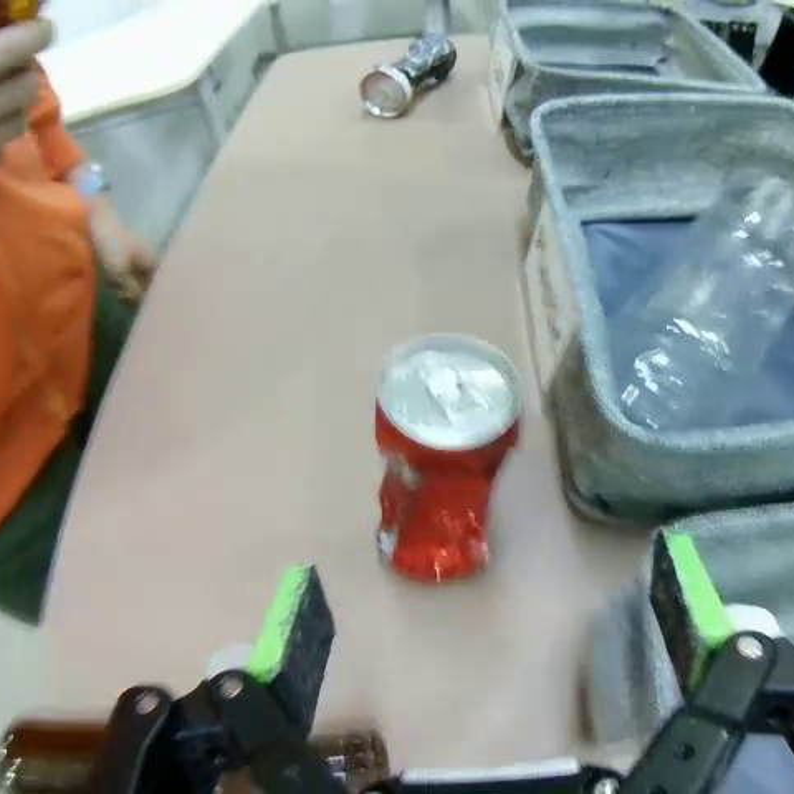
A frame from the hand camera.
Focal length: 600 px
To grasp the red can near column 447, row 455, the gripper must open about 4.3 centimeters.
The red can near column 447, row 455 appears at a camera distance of 20.1 centimeters.
